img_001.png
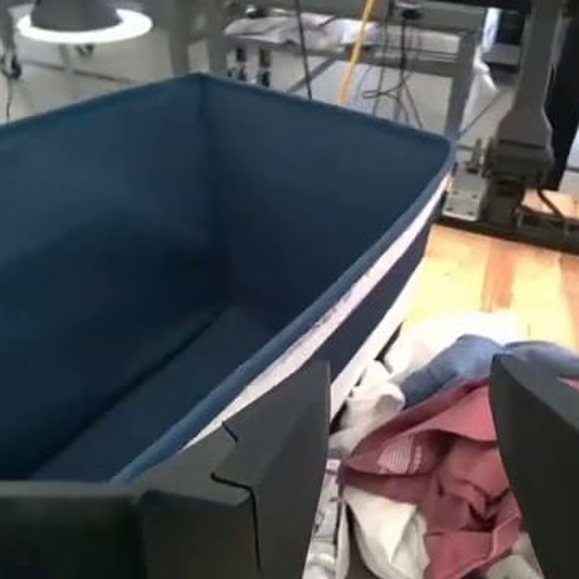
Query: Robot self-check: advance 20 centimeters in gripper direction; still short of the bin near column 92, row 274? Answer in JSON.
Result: {"result": true}
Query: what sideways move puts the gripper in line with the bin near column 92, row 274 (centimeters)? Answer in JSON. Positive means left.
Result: {"left_cm": 24.1}
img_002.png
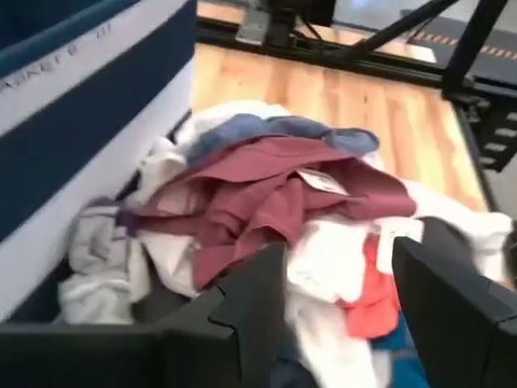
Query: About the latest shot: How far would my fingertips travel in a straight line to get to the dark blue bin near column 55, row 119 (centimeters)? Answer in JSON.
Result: {"result_cm": 19.5}
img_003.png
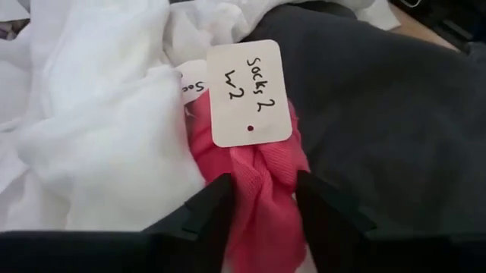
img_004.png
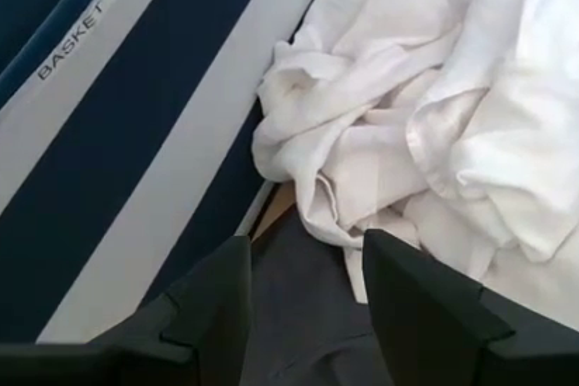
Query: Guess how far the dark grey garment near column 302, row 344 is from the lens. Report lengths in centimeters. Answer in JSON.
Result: {"result_cm": 30.0}
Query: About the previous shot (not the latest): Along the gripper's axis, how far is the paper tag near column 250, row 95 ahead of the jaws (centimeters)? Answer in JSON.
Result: {"result_cm": 1.1}
